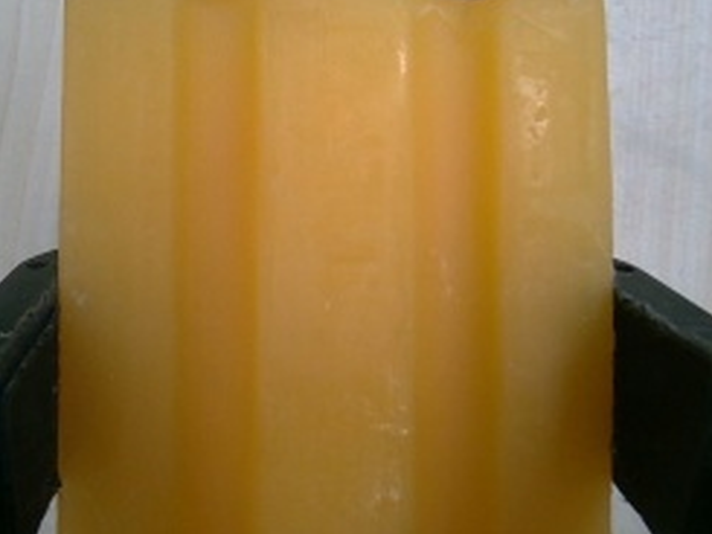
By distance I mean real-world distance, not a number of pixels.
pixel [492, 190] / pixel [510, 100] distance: 1 cm.
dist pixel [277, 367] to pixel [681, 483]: 5 cm.
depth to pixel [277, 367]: 7 cm.
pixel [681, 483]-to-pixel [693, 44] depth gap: 13 cm.
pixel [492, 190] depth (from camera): 8 cm.
